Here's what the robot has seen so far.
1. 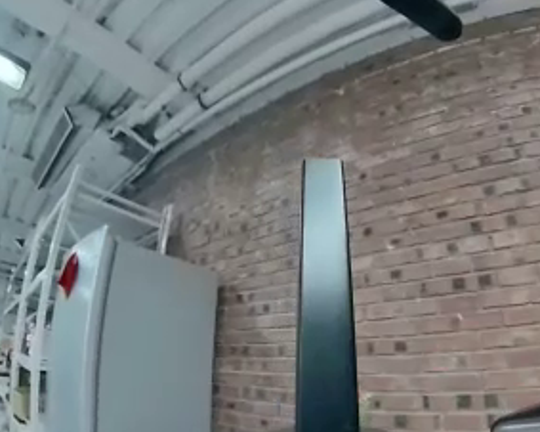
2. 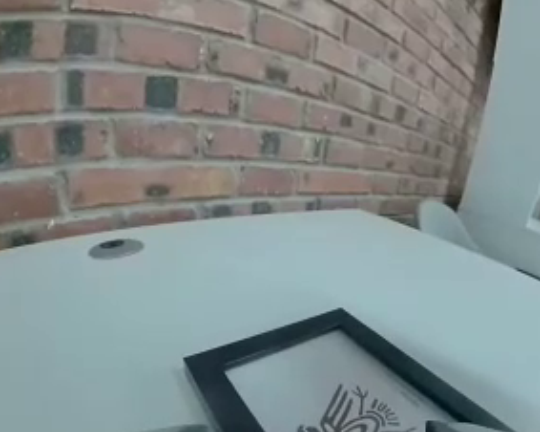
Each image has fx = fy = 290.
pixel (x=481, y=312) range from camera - 231 mm
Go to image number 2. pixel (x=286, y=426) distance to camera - 117 mm
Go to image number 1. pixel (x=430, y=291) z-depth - 810 mm
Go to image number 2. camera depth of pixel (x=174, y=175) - 430 mm
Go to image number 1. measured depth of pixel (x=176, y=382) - 1030 mm
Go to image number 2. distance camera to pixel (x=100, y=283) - 248 mm
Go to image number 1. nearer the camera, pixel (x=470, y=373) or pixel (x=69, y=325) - pixel (x=470, y=373)
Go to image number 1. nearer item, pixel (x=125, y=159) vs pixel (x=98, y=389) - pixel (x=98, y=389)
